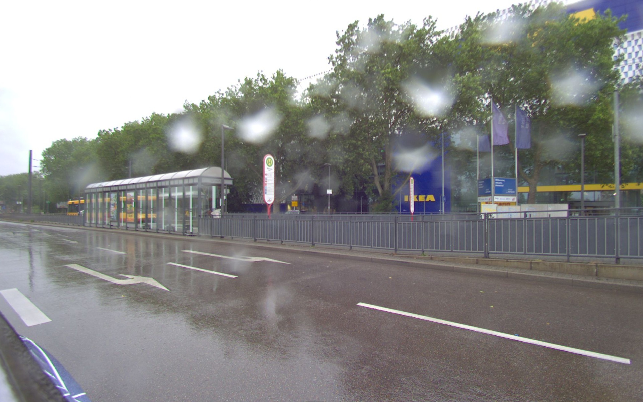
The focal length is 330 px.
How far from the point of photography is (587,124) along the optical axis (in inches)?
1171

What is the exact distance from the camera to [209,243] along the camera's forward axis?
1302 centimetres

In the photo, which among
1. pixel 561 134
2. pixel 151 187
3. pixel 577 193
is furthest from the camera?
pixel 577 193

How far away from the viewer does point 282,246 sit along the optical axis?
10.8 m

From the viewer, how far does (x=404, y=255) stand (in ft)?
27.1

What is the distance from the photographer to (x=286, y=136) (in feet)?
126

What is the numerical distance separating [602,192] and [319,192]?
41113 millimetres

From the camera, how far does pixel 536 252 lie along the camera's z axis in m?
6.55

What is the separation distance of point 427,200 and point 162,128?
1911 inches

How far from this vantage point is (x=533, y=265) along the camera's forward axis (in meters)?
6.46

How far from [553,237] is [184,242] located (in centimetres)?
1263

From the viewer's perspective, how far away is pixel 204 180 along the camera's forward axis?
595 inches

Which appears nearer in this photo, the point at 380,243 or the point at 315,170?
the point at 380,243

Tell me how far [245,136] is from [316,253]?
34.7 meters

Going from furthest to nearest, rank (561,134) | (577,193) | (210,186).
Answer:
1. (577,193)
2. (561,134)
3. (210,186)

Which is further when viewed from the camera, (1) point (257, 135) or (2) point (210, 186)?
(1) point (257, 135)

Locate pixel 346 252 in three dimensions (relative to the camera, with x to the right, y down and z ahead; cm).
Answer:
(82, 140, 923)

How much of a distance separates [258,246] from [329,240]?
2.69 m

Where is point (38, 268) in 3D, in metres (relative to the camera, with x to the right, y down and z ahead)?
(-7.01, 1.68, 8.43)

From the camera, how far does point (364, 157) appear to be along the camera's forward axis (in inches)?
1217

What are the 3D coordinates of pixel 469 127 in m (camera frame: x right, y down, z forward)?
(12.65, -5.80, 27.59)

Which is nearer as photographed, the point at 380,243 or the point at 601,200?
the point at 380,243

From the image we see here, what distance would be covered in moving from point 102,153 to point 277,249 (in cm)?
6342
